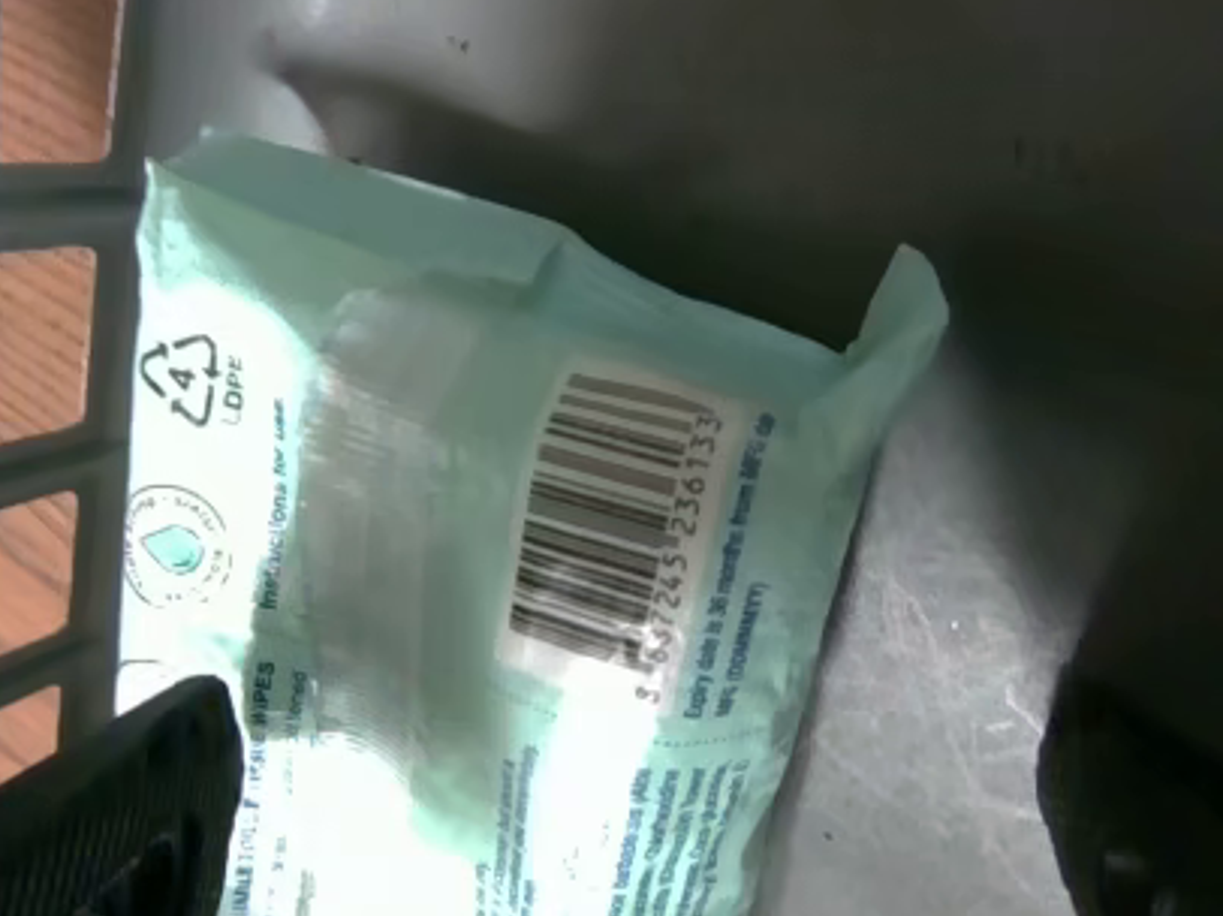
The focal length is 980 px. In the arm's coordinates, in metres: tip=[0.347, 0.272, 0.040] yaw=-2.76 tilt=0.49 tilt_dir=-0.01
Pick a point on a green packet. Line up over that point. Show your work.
Green packet: at (498, 474)
Where the gripper would land: (626, 733)
Error right in the image ≈ -0.007 m
Error up in the image ≈ 0.029 m
Image right, in the arm's axes = (cos(yaw), sin(yaw)) = (cos(-2.76), sin(-2.76)) = (-0.928, -0.372)
Image up, in the arm's axes = (-sin(yaw), cos(yaw)) = (0.372, -0.928)
Move = error right × image right + error up × image up = -0.007 × (-0.928, -0.372) + 0.029 × (0.372, -0.928) = (0.017, -0.024) m
Goal = tip + move = (0.347, 0.272) + (0.017, -0.024) = (0.364, 0.248) m
Distance to move = √(0.017² + (-0.024)²) = 0.029 m
Lined up already (within 0.02 m)? 0.029 ≥ 0.02, so no
